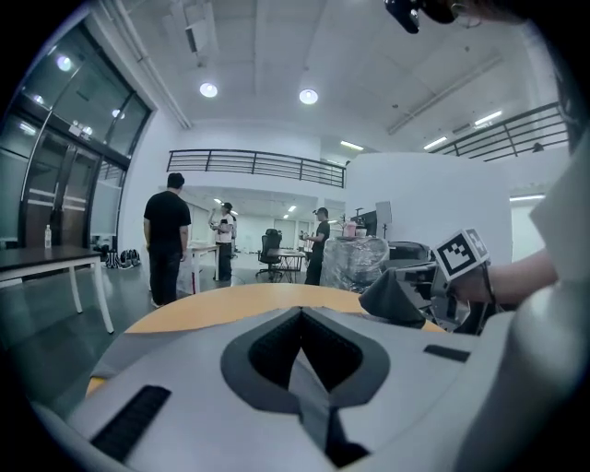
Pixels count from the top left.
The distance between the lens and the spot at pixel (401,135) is 449.8cm.
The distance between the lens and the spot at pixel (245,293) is 61.0cm.
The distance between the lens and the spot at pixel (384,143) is 474.1cm.
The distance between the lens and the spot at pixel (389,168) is 249.4cm.
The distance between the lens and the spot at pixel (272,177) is 396.4cm.
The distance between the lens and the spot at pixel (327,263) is 153.3cm.
